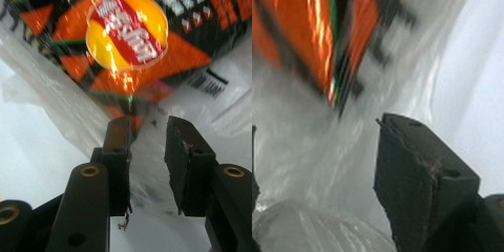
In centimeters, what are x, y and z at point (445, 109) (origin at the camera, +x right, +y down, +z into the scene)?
(2.4, -0.6, 15.4)

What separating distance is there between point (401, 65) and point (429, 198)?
9.2 centimetres

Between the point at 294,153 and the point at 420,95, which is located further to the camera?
the point at 420,95

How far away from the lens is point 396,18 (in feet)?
0.537

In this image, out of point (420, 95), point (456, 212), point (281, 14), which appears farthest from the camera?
point (420, 95)

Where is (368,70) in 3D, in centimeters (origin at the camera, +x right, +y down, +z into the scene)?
(-0.4, -2.2, 15.8)

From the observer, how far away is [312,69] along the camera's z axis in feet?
0.417

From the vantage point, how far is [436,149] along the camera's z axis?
87 millimetres

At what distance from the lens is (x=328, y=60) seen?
128mm

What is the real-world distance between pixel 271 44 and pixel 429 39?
0.068m

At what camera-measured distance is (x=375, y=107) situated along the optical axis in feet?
0.490

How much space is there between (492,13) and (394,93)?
0.054 m

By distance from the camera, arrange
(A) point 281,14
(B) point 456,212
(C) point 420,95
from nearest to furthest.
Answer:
(B) point 456,212, (A) point 281,14, (C) point 420,95

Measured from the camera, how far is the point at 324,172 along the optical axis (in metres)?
0.133

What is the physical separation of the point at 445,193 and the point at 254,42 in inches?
3.44

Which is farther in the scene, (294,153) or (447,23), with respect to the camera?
(447,23)

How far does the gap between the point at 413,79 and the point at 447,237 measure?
0.090m

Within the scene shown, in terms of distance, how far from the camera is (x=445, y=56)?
163 mm

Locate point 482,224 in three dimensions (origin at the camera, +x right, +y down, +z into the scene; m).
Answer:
(0.018, 0.018, 0.073)

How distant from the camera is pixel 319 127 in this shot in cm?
13.6

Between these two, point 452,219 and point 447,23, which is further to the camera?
point 447,23

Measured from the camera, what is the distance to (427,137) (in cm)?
9.5

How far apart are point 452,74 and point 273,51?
0.235 feet
